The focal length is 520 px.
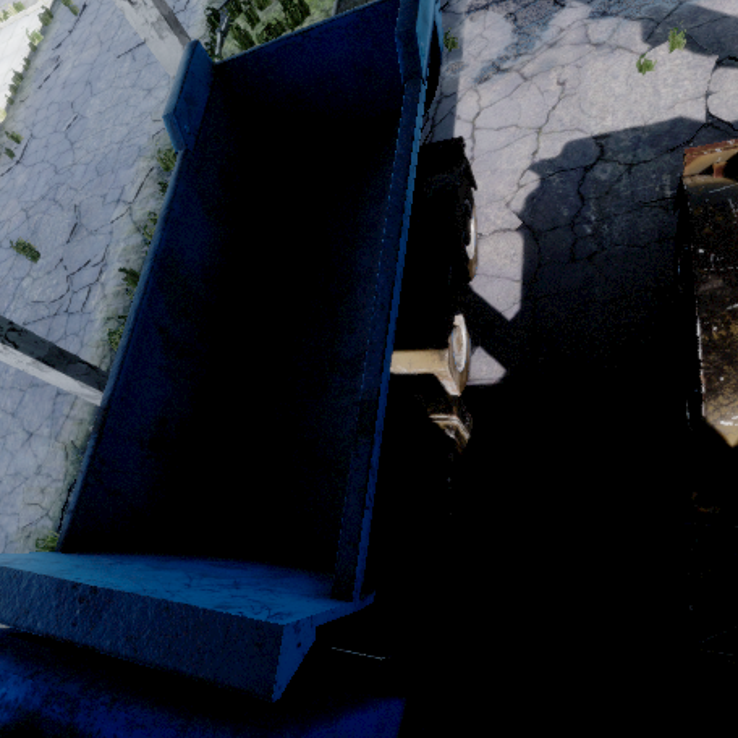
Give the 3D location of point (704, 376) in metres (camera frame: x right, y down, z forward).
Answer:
(2.68, 0.09, 4.41)

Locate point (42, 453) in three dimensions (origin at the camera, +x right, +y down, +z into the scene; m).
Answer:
(-6.12, 1.61, 9.13)

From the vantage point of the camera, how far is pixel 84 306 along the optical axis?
1053 cm

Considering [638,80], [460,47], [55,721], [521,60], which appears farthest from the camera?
[460,47]

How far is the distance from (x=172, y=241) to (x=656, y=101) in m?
6.49

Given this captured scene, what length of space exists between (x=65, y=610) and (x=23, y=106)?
18490 millimetres

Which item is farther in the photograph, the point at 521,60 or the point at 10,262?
the point at 10,262

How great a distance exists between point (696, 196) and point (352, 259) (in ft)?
10.7

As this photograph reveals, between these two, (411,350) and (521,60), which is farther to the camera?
(521,60)

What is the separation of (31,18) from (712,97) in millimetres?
21993

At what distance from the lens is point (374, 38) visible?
19.3 feet

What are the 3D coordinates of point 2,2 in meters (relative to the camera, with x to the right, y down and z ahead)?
(-14.62, -14.39, 21.01)

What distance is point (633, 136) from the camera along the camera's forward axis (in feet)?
24.3

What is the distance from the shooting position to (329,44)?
19.6 ft

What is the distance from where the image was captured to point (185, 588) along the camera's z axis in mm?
3029

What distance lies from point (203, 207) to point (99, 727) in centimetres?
513

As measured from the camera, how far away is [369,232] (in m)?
5.94

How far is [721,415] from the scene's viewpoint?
433 cm

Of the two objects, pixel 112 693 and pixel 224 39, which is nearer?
pixel 112 693

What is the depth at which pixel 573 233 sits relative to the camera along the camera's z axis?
23.3ft

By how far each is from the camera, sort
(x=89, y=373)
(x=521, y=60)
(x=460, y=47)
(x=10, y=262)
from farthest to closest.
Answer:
(x=10, y=262) → (x=460, y=47) → (x=521, y=60) → (x=89, y=373)

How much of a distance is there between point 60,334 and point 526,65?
9.81 m

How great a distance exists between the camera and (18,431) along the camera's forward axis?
9.66 meters
